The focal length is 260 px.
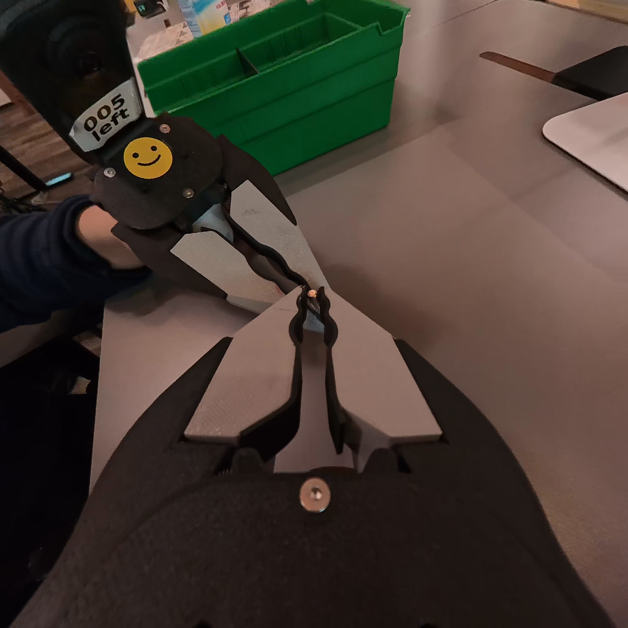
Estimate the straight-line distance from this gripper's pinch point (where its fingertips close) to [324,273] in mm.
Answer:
96

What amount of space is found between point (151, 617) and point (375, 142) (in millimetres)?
405

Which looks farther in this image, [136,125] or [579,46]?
[579,46]

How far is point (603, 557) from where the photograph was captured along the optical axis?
0.413 ft

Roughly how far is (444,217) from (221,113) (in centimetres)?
23.9

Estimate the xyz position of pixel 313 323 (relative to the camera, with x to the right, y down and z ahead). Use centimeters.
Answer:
(0.0, 0.6, 16.0)

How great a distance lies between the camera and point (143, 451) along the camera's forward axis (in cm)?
6.0

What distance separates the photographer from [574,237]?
21.2 centimetres

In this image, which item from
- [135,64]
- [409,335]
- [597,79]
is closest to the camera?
[409,335]

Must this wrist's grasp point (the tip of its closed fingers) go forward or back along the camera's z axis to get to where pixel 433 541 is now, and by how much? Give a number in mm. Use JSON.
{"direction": "back", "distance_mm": 109}

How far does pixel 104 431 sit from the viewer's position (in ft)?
0.689

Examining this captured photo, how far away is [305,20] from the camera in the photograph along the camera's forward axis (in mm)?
375

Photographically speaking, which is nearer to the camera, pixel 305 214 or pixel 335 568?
pixel 335 568

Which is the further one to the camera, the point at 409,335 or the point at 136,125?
the point at 409,335

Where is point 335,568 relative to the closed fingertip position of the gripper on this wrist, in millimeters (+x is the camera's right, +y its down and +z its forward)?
(4, 54, -112)

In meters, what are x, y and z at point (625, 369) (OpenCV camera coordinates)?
(0.191, 0.034, 0.162)

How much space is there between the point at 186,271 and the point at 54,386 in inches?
54.73

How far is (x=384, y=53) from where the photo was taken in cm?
27.1

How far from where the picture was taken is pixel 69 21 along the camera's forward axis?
85 mm

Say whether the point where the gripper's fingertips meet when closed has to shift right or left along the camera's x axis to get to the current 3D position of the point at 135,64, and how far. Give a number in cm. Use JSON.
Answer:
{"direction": "left", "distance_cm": 51.6}

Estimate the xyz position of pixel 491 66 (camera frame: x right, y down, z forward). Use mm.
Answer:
(247, -345, 367)

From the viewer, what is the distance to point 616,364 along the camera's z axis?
0.164 m

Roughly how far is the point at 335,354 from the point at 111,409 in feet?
0.746

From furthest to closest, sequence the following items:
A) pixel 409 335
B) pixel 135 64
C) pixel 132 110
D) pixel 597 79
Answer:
pixel 135 64 > pixel 597 79 > pixel 409 335 > pixel 132 110

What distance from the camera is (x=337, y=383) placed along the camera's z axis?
0.255ft

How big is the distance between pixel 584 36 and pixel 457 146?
0.285 meters

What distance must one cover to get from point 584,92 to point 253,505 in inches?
20.26
